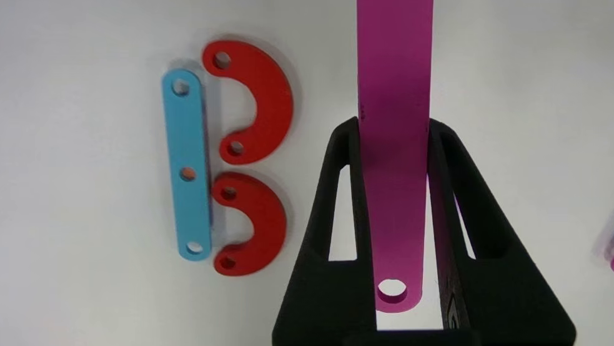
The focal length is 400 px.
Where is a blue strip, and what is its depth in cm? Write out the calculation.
Pixel: (183, 106)
Edge pixels: (169, 166), (207, 163)
Size in pixels = sqrt((207 - 169)^2 + (166 - 163)^2) = 38 px
Real size ≈ 2.1 cm
Distance = focal length * real size / size in pixels = 400 * 2.1 / 38 = 22.1 cm
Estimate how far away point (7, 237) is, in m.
0.254
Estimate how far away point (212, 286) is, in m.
0.276
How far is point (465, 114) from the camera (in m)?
0.242
